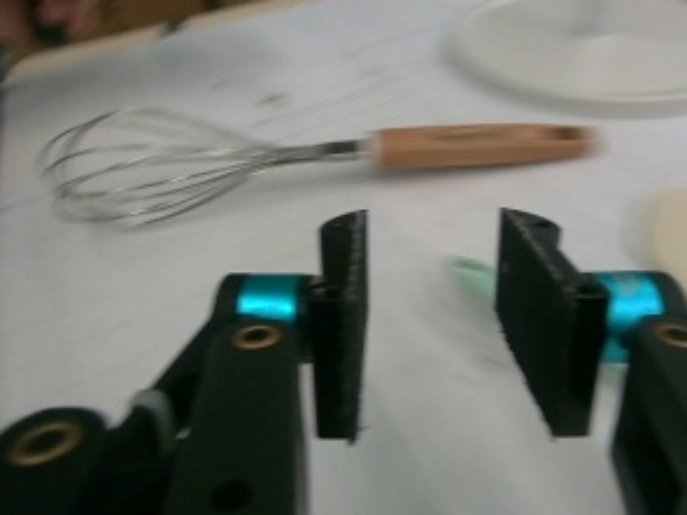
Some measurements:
### Say the depth of the whisk. Answer in meters. Leave out the unit.
0.292

### Estimate the actual length of the wooden handle. Answer in meters. Leave out the unit.
0.114

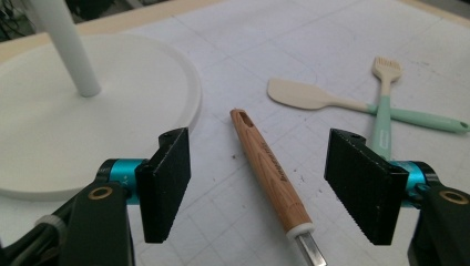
### Say the depth of the spatula seen at (300, 95). Answer in meters. Leave out the unit.
0.259

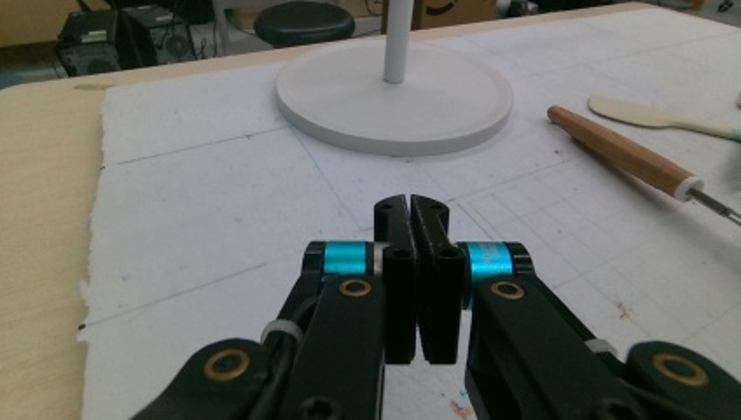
### Say the depth of the spatula seen at (638, 114). Answer in meters. Leave out the unit.
0.325

